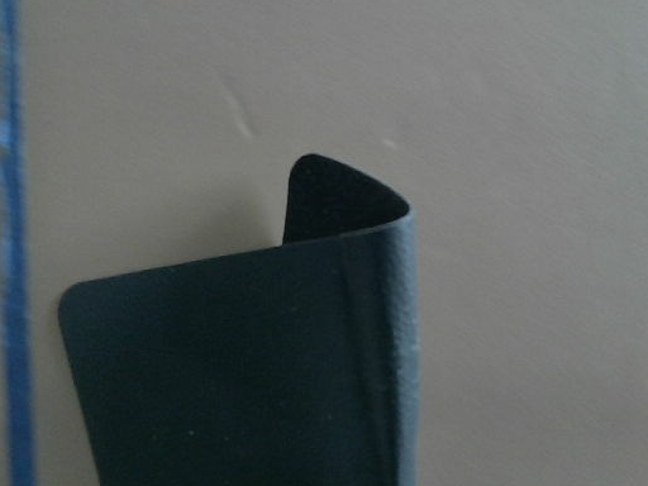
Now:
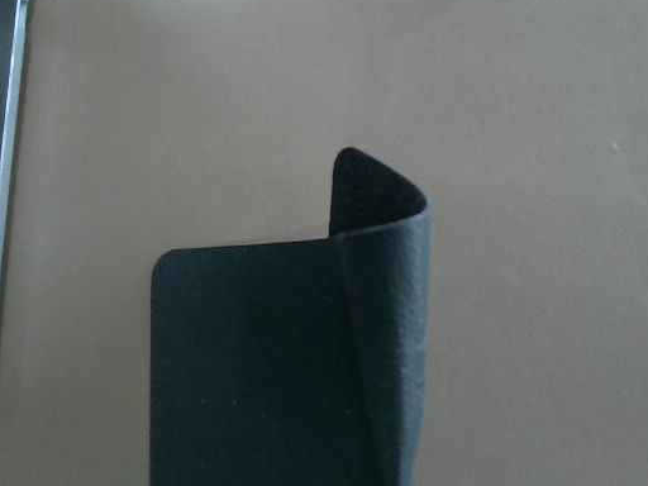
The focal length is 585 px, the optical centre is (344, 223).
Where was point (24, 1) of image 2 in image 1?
out of view
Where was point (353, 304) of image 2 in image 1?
moved
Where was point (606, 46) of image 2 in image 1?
out of view
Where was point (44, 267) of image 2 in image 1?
out of view
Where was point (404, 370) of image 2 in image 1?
moved
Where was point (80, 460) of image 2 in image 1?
out of view
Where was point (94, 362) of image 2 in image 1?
out of view
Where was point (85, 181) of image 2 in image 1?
out of view
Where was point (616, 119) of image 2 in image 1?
out of view
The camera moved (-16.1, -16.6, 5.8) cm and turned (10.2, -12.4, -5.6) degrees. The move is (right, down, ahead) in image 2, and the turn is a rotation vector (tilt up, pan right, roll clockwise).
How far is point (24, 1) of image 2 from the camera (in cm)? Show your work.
Match in image 1: out of view, so can't triangulate
Estimated depth ≈ 25.0 cm
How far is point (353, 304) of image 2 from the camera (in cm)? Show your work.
Match in image 1: it moved, so can't triangulate
Estimated depth ≈ 15.6 cm
